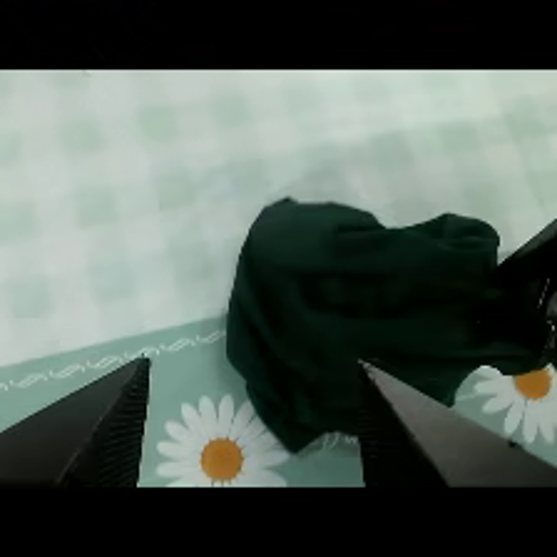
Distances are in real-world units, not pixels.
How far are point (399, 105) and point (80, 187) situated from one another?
0.35 metres

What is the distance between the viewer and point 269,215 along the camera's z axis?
1.906 feet

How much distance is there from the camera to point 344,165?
2.050 ft

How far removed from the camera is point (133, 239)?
1.919 feet

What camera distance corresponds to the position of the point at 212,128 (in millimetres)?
621

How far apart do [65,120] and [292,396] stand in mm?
358

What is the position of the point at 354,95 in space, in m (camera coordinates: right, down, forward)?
(0.102, -0.209, 0.646)

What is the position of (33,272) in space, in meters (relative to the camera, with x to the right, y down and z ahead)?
(-0.216, -0.015, 0.569)

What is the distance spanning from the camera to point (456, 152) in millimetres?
641

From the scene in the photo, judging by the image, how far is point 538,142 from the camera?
653 millimetres

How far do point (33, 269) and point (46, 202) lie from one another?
69 millimetres

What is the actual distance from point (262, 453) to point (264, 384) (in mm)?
65

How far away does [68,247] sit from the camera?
57.7 centimetres

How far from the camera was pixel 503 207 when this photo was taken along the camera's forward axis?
63.0cm

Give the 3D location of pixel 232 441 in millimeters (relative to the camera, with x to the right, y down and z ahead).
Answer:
(-25, 140, 547)

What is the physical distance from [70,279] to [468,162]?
429 millimetres

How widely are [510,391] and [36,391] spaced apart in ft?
1.49

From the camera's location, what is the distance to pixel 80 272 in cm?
57.3
